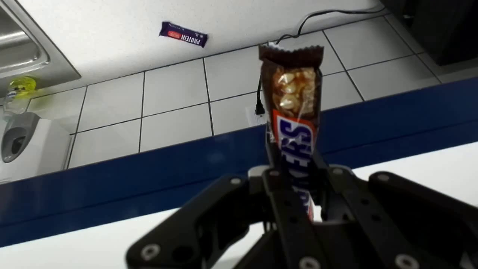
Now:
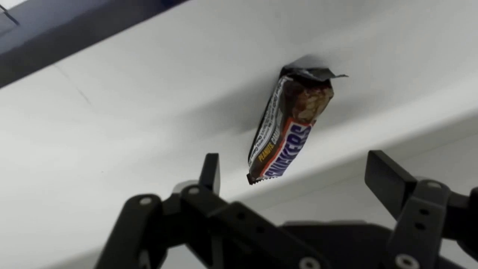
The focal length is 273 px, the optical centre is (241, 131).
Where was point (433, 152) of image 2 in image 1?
hidden
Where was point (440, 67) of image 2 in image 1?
hidden
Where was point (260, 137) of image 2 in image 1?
hidden
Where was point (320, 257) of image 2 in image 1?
on the gripper
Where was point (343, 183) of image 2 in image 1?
hidden
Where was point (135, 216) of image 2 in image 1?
on the gripper
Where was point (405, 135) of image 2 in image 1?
hidden
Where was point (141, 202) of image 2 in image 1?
on the gripper
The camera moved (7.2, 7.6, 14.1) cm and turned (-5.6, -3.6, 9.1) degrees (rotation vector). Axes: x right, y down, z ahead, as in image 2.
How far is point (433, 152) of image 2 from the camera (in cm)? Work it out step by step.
Match in image 1: hidden, so can't triangulate
Depth ≈ 36.7 cm
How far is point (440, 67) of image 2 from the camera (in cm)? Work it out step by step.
Match in image 1: hidden, so can't triangulate
Depth ≈ 20.8 cm
